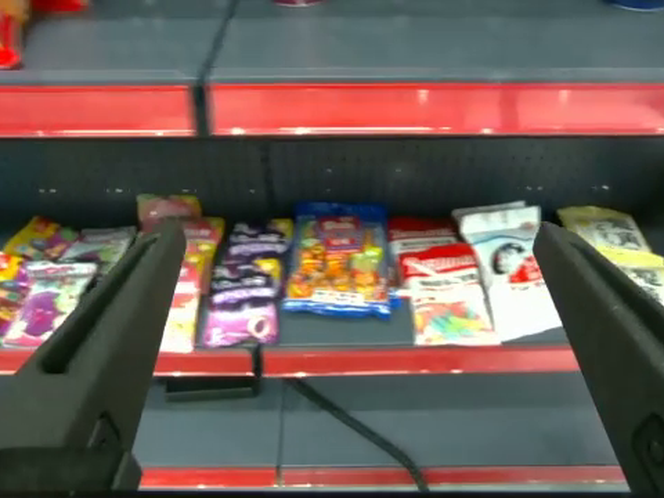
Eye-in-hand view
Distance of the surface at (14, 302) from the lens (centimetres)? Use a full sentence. From the viewpoint of this photo, the surface at (14, 302) is 70.9 centimetres away.
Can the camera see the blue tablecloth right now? No.
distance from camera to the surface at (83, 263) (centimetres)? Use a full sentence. The estimated depth of the surface at (83, 263) from the camera is 75.7 centimetres.
